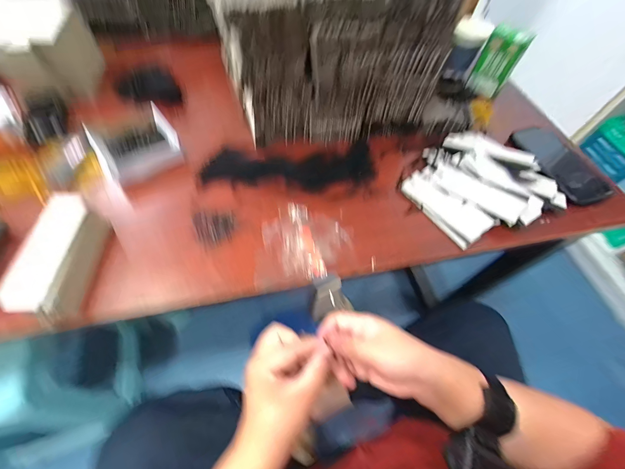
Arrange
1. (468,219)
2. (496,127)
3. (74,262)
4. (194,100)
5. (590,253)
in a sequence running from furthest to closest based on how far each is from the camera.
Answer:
(590,253) > (496,127) > (194,100) > (468,219) > (74,262)

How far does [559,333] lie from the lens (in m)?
1.407

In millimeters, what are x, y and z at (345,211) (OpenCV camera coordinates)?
(49, -34, 415)

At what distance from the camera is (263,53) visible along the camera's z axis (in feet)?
1.158

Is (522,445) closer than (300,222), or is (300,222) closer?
(522,445)

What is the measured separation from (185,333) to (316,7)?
39.73 inches

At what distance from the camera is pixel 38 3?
454mm

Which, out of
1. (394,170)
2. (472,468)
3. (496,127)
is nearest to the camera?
(472,468)

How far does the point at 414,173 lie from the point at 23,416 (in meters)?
0.814

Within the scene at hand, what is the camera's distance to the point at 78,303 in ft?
1.035

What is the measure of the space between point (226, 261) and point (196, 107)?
330 millimetres

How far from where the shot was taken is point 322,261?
1.201 feet

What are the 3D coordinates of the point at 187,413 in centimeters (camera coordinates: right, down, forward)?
(-16.7, 23.9, 37.7)

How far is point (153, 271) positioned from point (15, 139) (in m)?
0.307

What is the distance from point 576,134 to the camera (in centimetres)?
152.1

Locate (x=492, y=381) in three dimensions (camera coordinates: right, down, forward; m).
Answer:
(0.191, 0.156, 0.299)

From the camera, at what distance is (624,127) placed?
1473mm

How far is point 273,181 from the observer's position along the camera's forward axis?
43.0 centimetres

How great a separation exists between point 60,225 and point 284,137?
328 millimetres

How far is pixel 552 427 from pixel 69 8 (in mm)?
878

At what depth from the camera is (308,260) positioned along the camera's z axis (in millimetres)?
366

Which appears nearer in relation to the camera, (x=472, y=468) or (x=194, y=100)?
(x=472, y=468)
